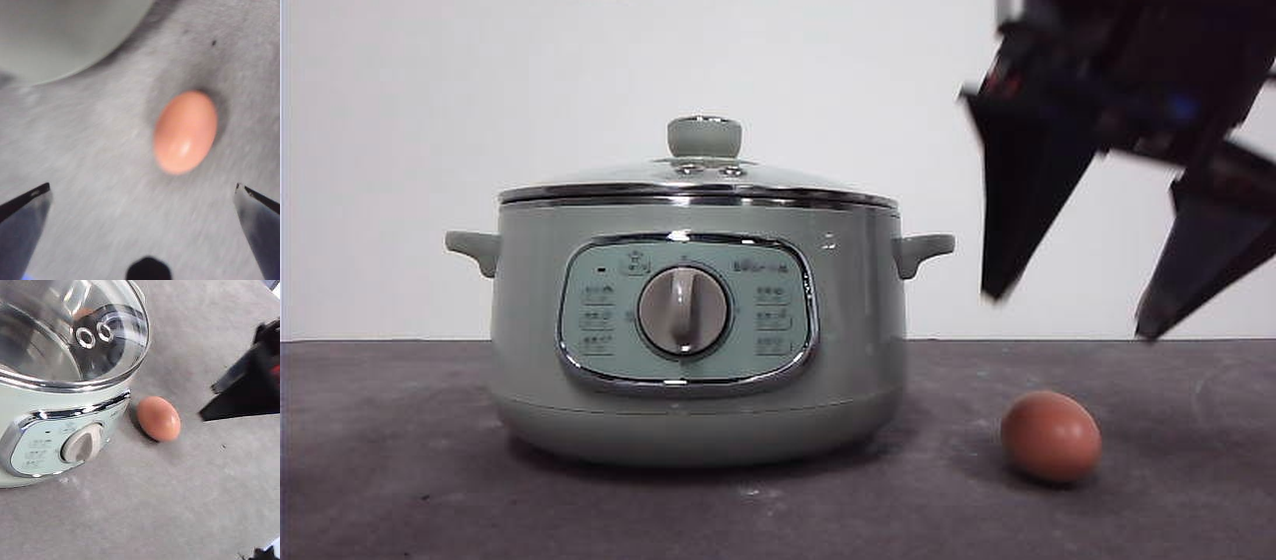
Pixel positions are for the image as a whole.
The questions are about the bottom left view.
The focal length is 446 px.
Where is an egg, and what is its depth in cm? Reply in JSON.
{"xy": [159, 418], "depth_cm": 50.8}
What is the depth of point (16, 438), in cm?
30.8
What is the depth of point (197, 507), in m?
0.491
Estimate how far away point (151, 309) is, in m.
0.707
